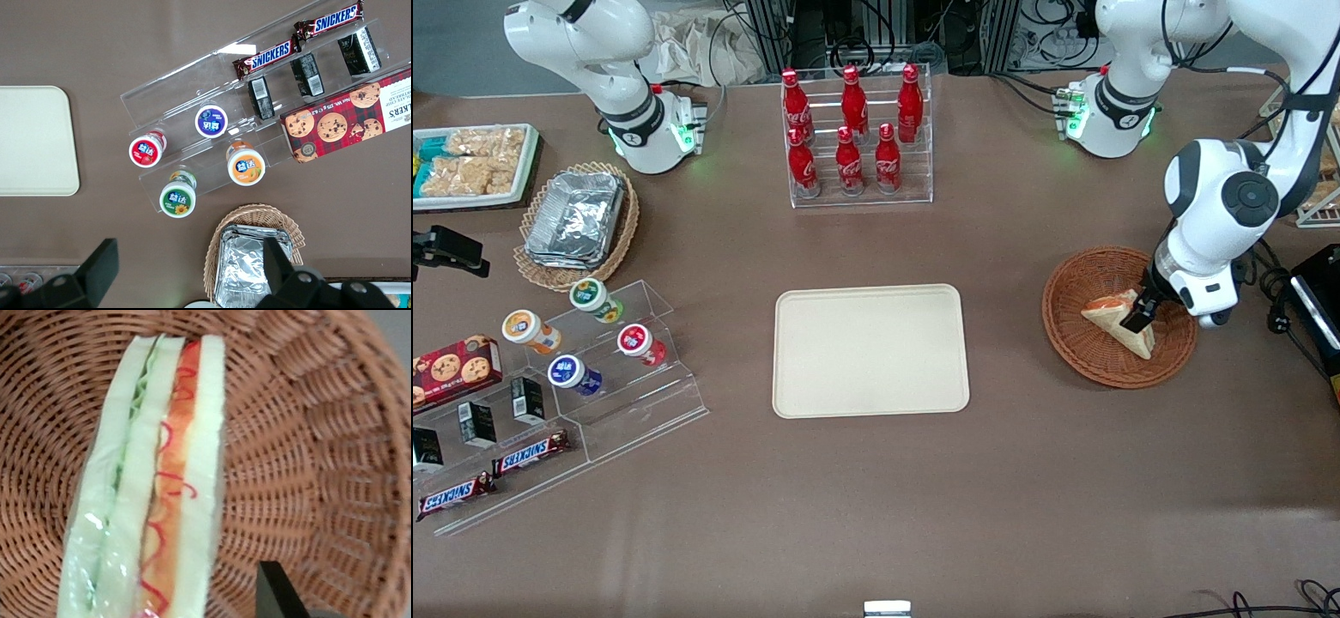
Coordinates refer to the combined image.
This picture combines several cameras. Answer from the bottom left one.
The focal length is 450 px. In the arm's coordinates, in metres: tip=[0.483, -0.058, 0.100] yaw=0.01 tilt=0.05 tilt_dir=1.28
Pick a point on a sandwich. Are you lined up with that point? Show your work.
Sandwich: at (150, 508)
Spot straight below the gripper: (136, 577)
Error right in the picture ≈ 0.005 m
Error up in the picture ≈ 0.026 m
Picture right, in the arm's axes = (cos(yaw), sin(yaw)) = (cos(0.01), sin(0.01)) = (1.000, 0.010)
Picture up, in the arm's axes = (-sin(yaw), cos(yaw)) = (-0.010, 1.000)
Move = error right · picture right + error up · picture up = 0.005 · (1.000, 0.010) + 0.026 · (-0.010, 1.000) = (0.005, 0.026) m
Goal = tip + move = (0.483, -0.058) + (0.005, 0.026) = (0.488, -0.032) m
Length of the move = √(0.005² + 0.026²) = 0.026 m
Lined up (within 0.02 m)? 0.026 ≥ 0.02, so no
